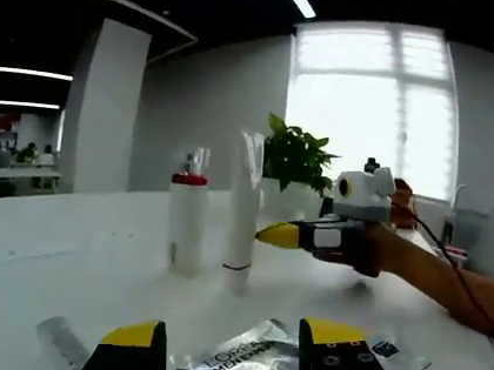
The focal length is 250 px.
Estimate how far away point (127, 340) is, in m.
0.08
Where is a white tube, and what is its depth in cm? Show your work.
Location: (247, 155)
Endpoints: (229, 210), (257, 213)
Apparent size = √((257 − 229)² + (213 − 210)²) = 28 px
True size ≈ 3.0 cm
Distance from the camera = focal length × true size ÷ apparent size = 250 × 3.0 ÷ 28 = 26.8 cm
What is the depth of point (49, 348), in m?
0.13
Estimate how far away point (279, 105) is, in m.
2.31
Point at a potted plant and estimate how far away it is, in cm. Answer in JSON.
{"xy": [294, 185], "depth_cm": 84.4}
